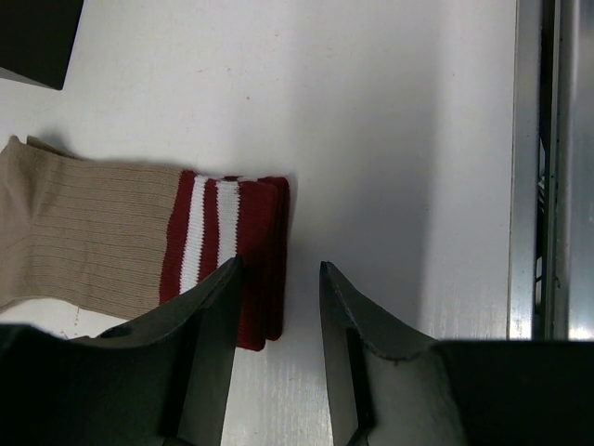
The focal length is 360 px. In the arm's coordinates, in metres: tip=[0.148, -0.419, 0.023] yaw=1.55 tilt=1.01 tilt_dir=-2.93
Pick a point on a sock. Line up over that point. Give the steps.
Sock: pixel (112, 239)
Going straight down, the gripper lands at: (288, 268)
Offset right in the image ~ -0.098 m
Offset up in the image ~ 0.013 m
Image right, in the arm's axes = (cos(yaw), sin(yaw)) = (cos(1.55), sin(1.55)) = (0.021, 1.000)
Image up, in the arm's axes = (-sin(yaw), cos(yaw)) = (-1.000, 0.021)
Move = offset right * image right + offset up * image up = -0.098 * (0.021, 1.000) + 0.013 * (-1.000, 0.021) = (-0.015, -0.098) m
Goal = tip + move = (0.148, -0.419) + (-0.015, -0.098) = (0.133, -0.517) m
Length of the move = sqrt((-0.015)**2 + (-0.098)**2) = 0.099 m
Lined up to begin with (within 0.02 m)? 0.099 >= 0.02, so no
